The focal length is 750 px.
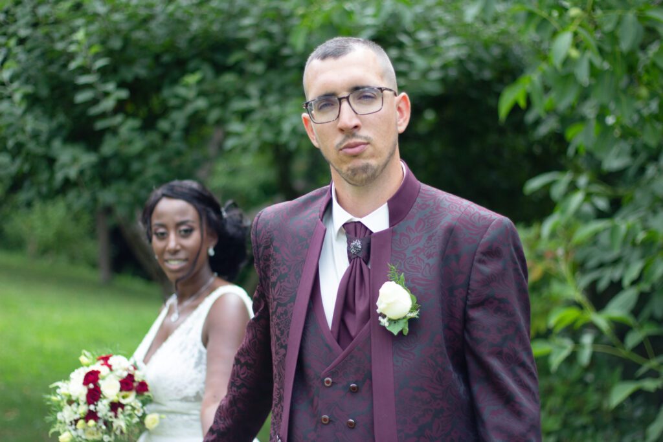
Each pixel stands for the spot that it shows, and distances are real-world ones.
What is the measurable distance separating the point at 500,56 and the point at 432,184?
1.07 m

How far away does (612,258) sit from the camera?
408 centimetres

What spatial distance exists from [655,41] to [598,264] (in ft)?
4.18

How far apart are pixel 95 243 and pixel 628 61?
66.3 feet

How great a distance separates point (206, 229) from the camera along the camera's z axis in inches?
133

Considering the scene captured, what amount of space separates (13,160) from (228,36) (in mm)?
1486

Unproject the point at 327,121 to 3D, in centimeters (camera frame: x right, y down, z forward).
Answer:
(-1, -25, 189)

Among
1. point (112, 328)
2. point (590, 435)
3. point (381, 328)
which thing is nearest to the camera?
point (381, 328)

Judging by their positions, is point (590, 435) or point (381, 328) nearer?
point (381, 328)

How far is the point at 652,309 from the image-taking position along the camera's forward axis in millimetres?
3756

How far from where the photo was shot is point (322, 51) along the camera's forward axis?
1919mm

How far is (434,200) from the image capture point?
1916 mm

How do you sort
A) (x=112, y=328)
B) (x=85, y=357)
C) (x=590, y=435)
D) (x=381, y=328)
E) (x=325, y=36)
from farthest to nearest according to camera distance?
(x=112, y=328)
(x=590, y=435)
(x=325, y=36)
(x=85, y=357)
(x=381, y=328)

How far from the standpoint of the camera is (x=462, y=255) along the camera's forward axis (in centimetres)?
178

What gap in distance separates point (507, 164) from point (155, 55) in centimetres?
272

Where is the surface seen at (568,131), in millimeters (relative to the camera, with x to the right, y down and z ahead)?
(1181, -448, 3752)

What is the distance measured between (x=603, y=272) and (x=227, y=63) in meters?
2.51

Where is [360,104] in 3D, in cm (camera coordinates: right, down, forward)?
(7, -29, 188)

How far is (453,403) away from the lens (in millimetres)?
1744

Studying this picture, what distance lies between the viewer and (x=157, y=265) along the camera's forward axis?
15.6 feet

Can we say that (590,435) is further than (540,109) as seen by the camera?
Yes

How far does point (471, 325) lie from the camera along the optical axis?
5.69 feet

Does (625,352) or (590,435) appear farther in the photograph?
(590,435)
